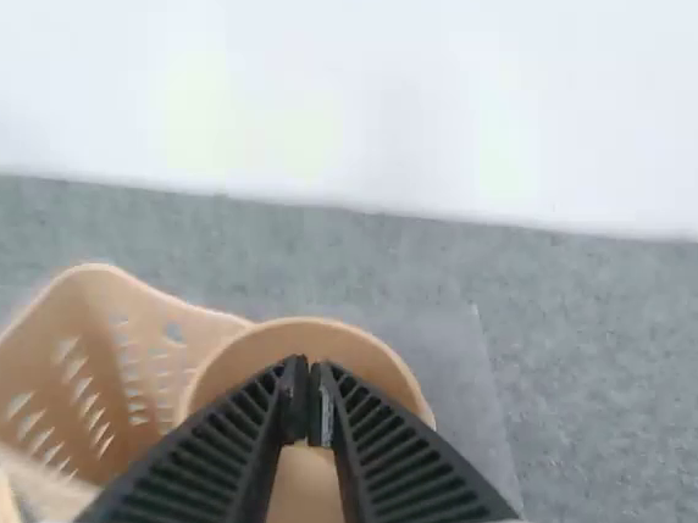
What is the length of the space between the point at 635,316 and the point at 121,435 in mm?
392

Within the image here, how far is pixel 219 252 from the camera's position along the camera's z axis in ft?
1.35

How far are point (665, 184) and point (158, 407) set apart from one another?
49.1cm

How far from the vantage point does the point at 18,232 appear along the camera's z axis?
1.288 feet

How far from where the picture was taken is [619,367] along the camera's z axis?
414 mm

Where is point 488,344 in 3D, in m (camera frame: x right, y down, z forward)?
(0.103, 0.061, 0.406)

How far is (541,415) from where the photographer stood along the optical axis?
0.38m

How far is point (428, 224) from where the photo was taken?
0.47 meters

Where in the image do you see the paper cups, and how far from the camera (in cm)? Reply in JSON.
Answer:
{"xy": [386, 357], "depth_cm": 17.5}

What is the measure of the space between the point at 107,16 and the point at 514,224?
356 mm

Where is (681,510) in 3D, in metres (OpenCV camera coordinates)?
(0.216, 0.162, 0.353)

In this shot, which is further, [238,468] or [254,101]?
[254,101]

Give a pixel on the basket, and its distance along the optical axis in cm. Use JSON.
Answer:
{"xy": [88, 352], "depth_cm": 22.7}

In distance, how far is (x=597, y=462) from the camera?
0.36 m

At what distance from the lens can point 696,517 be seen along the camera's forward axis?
13.84 inches

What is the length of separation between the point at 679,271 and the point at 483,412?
0.843ft

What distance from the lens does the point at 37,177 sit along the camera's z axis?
0.43m

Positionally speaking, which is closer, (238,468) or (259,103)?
(238,468)
